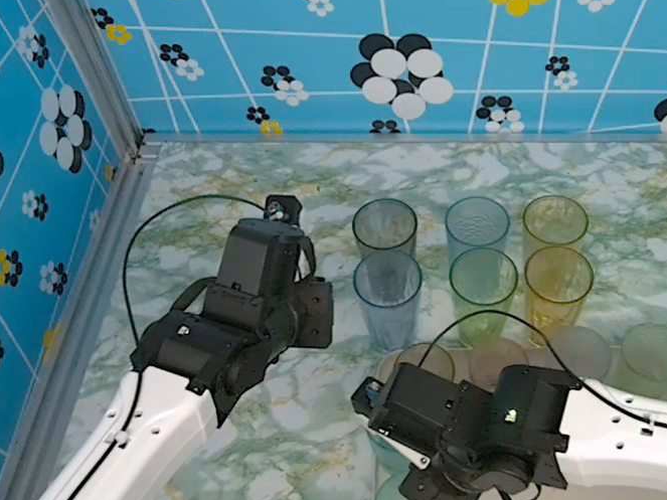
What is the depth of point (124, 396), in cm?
50.9
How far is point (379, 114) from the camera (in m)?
1.241
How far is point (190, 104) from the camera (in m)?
1.227
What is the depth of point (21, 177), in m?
0.962
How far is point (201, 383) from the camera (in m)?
0.522
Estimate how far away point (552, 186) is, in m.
1.170
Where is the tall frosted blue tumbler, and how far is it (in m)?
(470, 221), 1.002 m
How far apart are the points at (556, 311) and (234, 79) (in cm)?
64.6
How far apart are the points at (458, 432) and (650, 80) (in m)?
0.794
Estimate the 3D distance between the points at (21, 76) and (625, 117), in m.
0.911
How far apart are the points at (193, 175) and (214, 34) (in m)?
0.228
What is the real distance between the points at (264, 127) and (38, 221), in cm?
38.3
